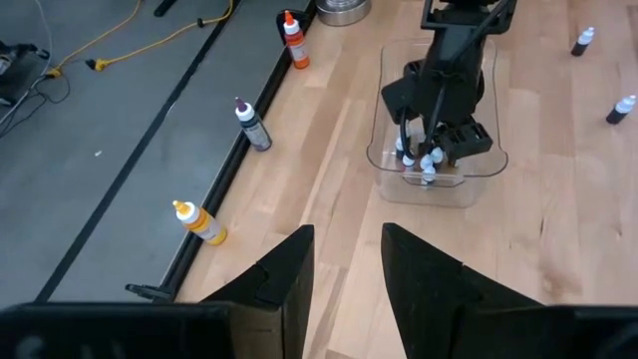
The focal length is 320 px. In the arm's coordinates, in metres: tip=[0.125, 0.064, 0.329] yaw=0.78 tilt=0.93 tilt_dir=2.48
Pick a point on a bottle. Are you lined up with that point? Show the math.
Bottle: pixel (200, 223)
Spot straight below the gripper: (380, 347)
Gap right in the image ≈ -0.233 m
Gap up in the image ≈ 0.154 m
Image right, in the arm's axes = (cos(yaw), sin(yaw)) = (cos(0.78), sin(0.78)) = (0.711, 0.703)
Image up, in the arm's axes = (-sin(yaw), cos(yaw)) = (-0.703, 0.711)
Move = gap right * image right + gap up * image up = -0.233 * (0.711, 0.703) + 0.154 * (-0.703, 0.711) = (-0.274, -0.054) m
New position = tip + move = (0.125, 0.064) + (-0.274, -0.054) = (-0.149, 0.010) m
Distance to move = sqrt((-0.274)^2 + (-0.054)^2) = 0.279 m
Lined up (within 0.02 m)? 0.279 >= 0.02, so no
